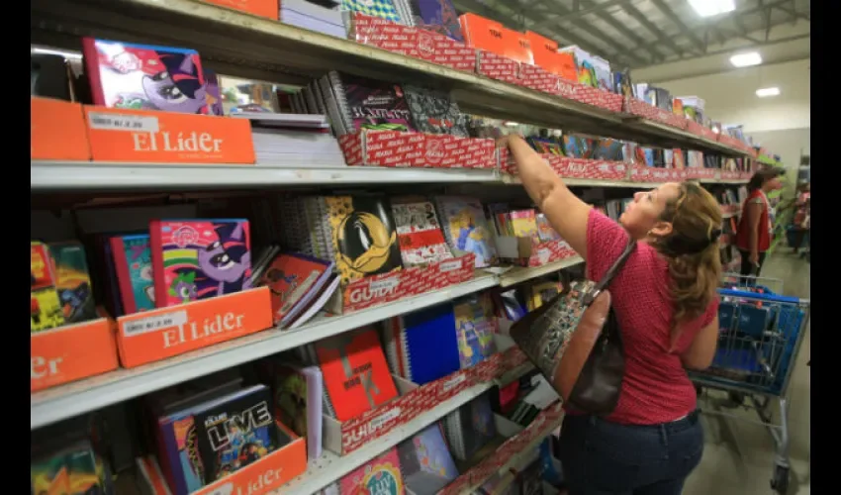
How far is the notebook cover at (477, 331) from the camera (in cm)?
193.6
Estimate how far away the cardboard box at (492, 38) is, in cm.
183.9
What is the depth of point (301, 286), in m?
1.252
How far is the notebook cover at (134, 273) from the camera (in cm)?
97.6
